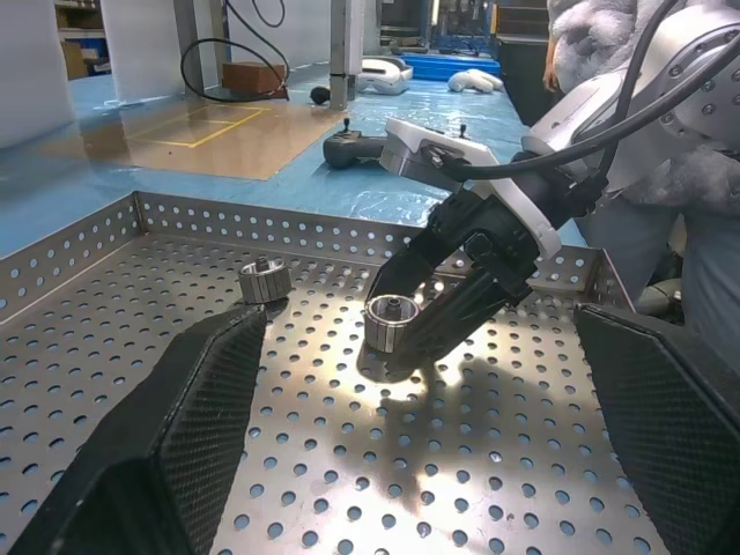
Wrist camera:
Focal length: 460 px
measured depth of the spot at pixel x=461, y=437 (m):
0.220
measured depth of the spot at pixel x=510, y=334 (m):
0.290
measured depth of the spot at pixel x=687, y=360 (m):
0.070
